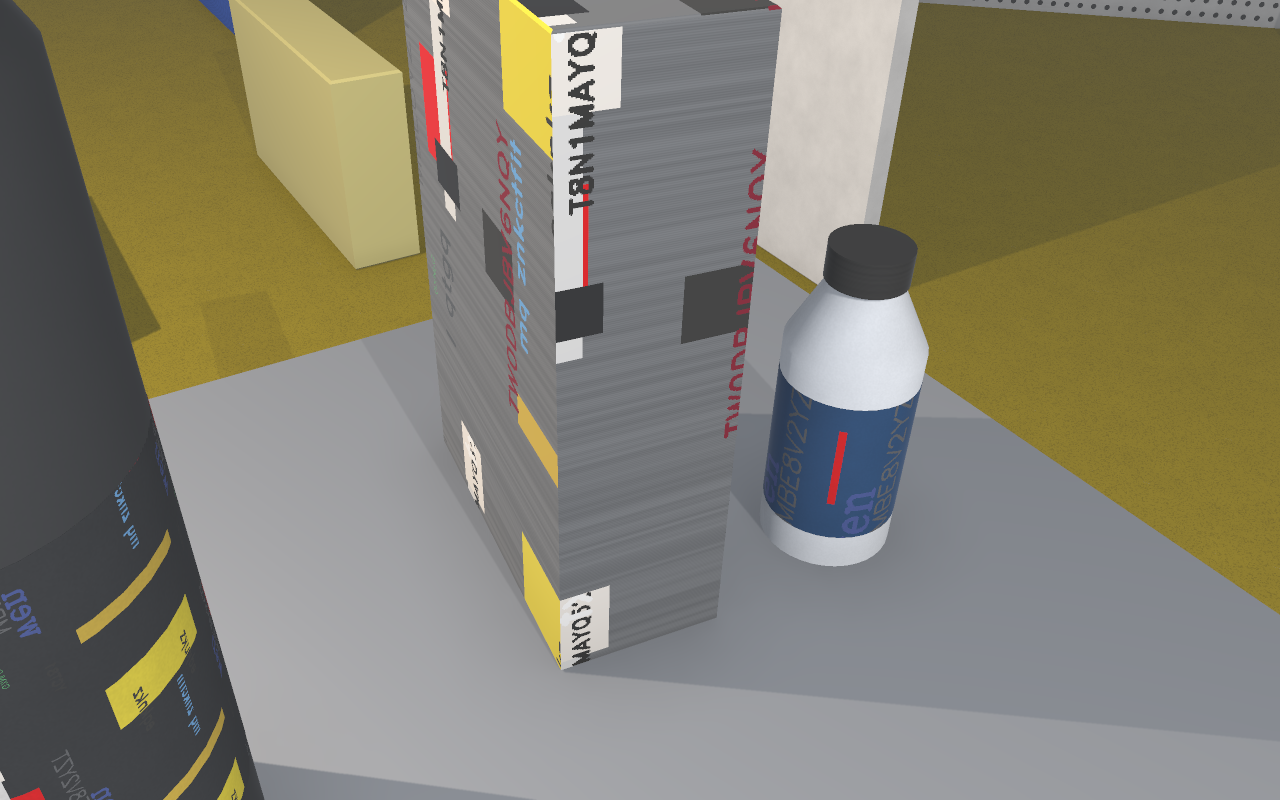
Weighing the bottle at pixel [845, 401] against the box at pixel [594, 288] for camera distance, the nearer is the box.
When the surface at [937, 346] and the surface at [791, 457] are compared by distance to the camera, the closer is the surface at [791, 457].
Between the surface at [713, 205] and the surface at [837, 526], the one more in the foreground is the surface at [713, 205].
